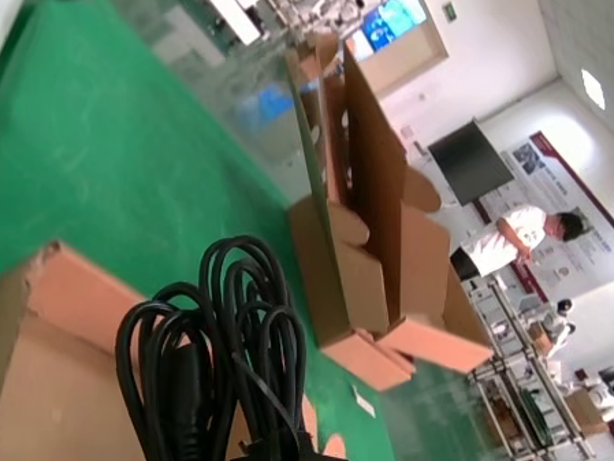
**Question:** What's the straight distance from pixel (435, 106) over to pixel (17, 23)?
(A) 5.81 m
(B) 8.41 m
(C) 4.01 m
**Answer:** A

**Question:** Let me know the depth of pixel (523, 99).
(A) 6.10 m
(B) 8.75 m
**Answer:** A

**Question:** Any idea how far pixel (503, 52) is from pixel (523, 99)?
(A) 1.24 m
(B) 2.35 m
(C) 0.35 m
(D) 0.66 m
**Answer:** D

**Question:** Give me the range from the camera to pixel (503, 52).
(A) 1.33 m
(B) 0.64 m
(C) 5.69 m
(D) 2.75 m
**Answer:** C

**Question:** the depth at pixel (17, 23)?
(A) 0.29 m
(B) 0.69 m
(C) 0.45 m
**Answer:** C

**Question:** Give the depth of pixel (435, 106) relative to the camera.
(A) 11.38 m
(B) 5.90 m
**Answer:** B

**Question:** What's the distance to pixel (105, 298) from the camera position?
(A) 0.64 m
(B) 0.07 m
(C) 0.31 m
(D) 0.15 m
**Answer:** C

